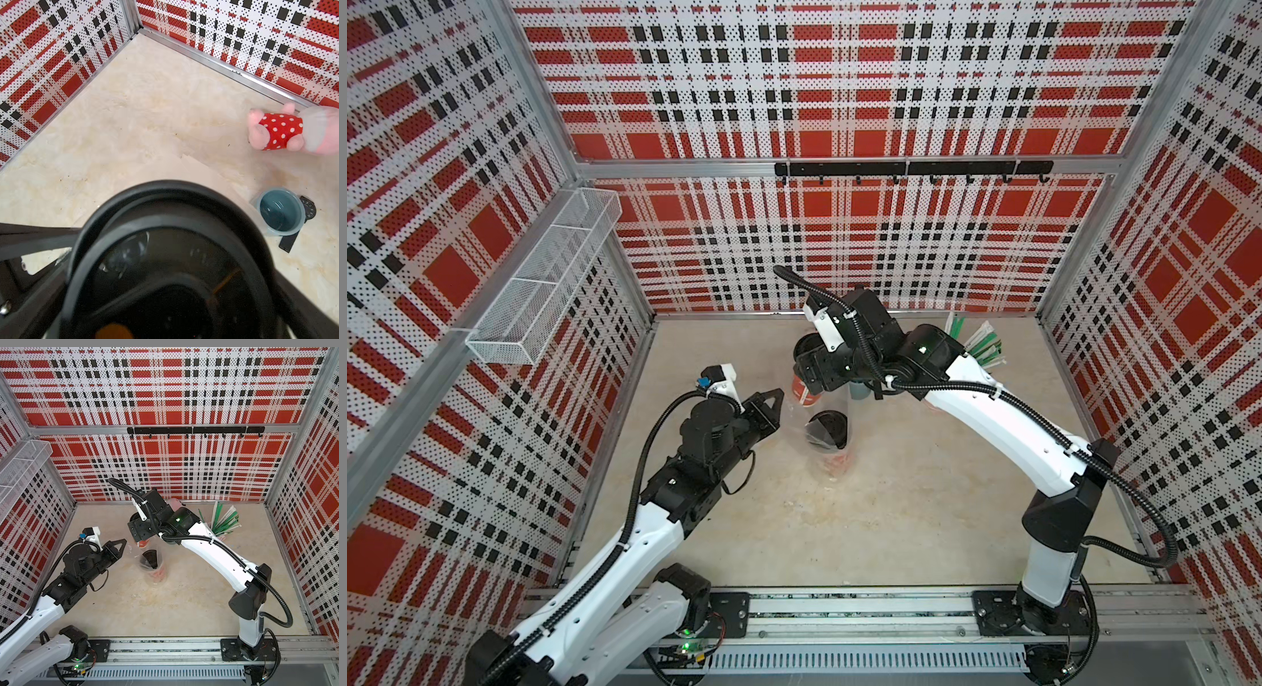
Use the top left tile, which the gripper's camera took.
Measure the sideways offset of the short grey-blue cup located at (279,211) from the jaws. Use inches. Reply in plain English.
Compared with the fingertips, the short grey-blue cup located at (279,211) sits off to the side by 8.8 in to the right.

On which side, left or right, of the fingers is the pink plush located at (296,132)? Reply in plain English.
Horizontally, the pink plush located at (296,132) is offset from the gripper to the right.

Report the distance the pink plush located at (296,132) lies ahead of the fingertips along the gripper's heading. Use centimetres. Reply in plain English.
The along-axis distance from the fingertips to the pink plush located at (296,132) works out to 30.2 cm.

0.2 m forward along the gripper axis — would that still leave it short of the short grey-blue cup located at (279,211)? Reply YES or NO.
YES

